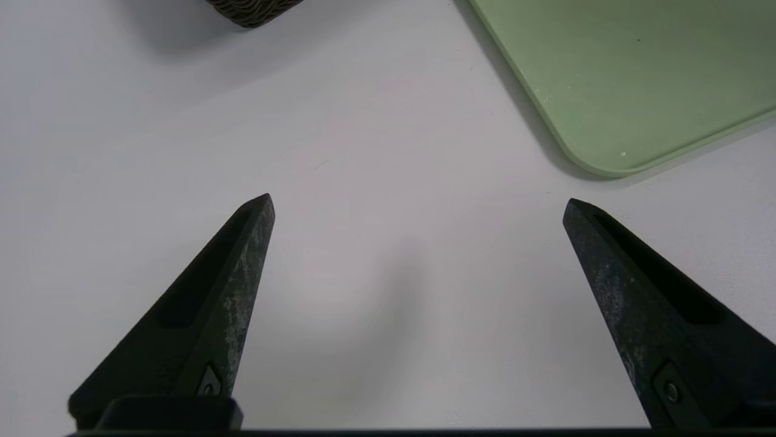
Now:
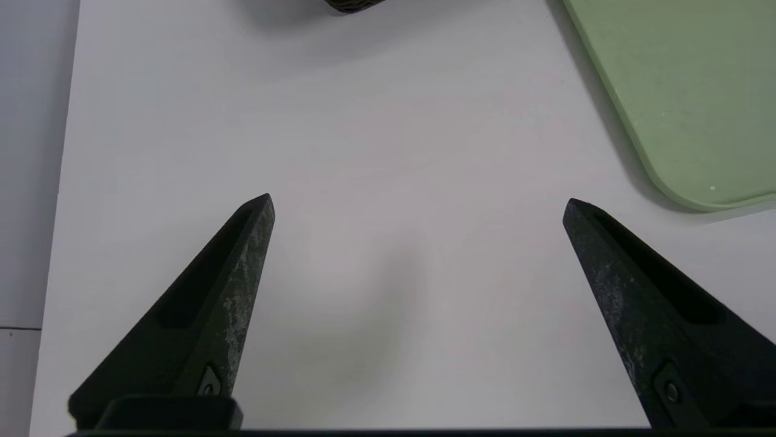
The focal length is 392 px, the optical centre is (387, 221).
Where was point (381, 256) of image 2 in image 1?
[313, 272]
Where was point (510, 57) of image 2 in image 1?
[417, 51]
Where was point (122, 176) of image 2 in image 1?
[33, 231]
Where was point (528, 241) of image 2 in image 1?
[456, 233]
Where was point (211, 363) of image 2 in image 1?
on the gripper
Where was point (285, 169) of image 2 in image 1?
[205, 197]
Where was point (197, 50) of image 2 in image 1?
[98, 86]
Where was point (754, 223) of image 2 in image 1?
[663, 181]
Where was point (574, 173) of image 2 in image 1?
[492, 159]
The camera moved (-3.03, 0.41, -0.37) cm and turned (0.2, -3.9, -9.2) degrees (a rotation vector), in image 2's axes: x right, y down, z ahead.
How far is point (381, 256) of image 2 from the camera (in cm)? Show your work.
Same point in image 1: (313, 272)
Lens distortion: small
With the camera's turn undone = (313, 272) rotated by (-0.2, 3.9, 9.2) degrees = (333, 263)
Disparity in x = 333 − 381 = -48 px
Pixels from centre = 333 − 387 = -54 px
Depth = (focal length × move right − pixels from centre × move ahead) / disparity = (392 × (-3.03) − (-54) × (-0.37)) / (-48) = (-1187.76 − 19.98) / (-48) = -1207.74 / (-48) = 25.2 cm
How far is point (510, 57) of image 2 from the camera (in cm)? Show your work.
Same point in image 1: (417, 51)
Lens distortion: small
With the camera's turn undone = (417, 51) rotated by (-0.2, 3.9, 9.2) degrees = (471, 60)
Disparity in x = 471 − 510 = -39 px
Pixels from centre = 471 − 387 = 84 px
Depth = (focal length × move right − pixels from centre × move ahead) / disparity = (392 × (-3.03) − 84 × (-0.37)) / (-39) = (-1187.76 − (-31.08)) / (-39) = -1156.68 / (-39) = 29.7 cm
